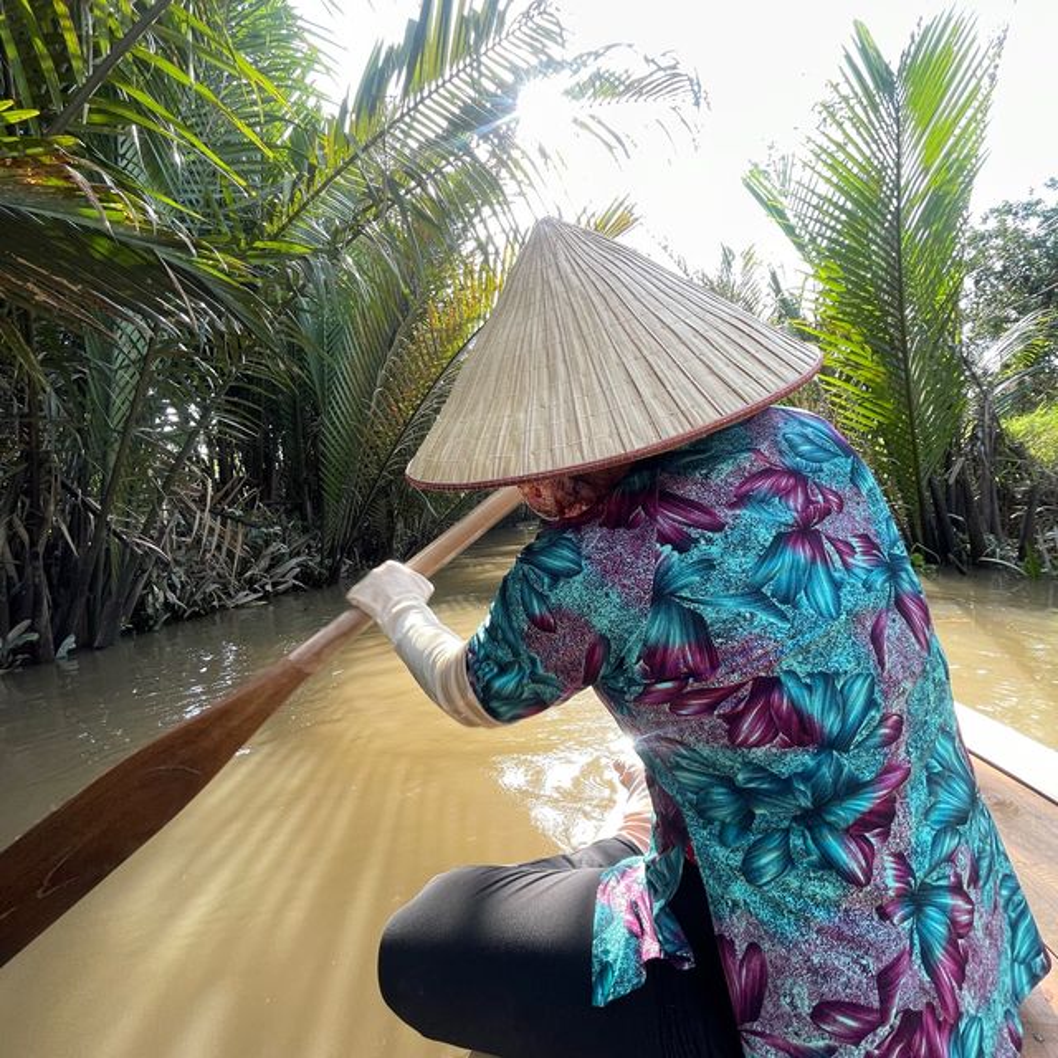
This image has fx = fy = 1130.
End to end, the conical straw hat at pixel (599, 367) spans about 41.6 cm.
The range from the camera to the white arm sleeve at pixel (435, 660) is 120.8 cm.
